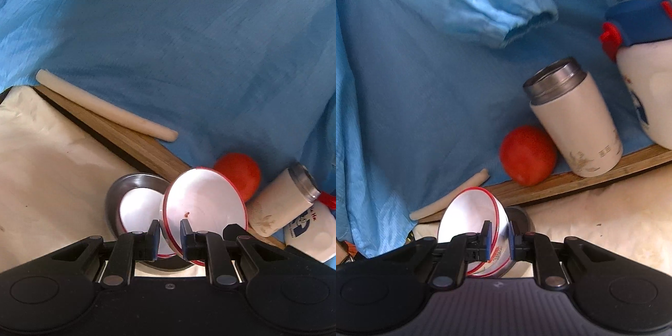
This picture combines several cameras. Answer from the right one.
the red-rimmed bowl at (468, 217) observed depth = 7.0 in
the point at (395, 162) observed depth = 14.3 in
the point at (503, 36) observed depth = 4.2 in
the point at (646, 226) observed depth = 6.1 in
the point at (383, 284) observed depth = 1.7 in
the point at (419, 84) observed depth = 10.2 in
